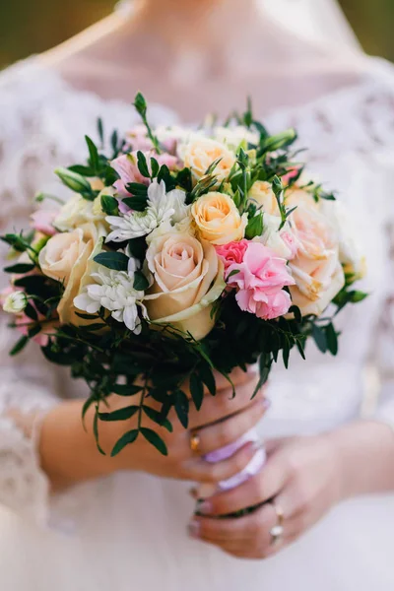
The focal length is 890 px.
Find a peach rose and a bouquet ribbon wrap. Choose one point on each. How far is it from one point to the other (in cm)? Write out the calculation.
Peach rose: pixel (314, 261), depth: about 48.5 cm
Bouquet ribbon wrap: pixel (240, 475), depth: about 57.4 cm
Offset across the image: about 14.0 cm
Depth offset = 57.4 - 48.5 = 8.9 cm
Distance = sqrt(offset across the image^2 + depth offset^2) = sqrt(14.0^2 + 8.9^2) = 16.6 cm
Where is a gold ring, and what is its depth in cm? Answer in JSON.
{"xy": [278, 526], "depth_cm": 57.8}
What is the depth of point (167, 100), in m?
0.75
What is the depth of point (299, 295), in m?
0.49
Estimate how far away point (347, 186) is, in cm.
71.2
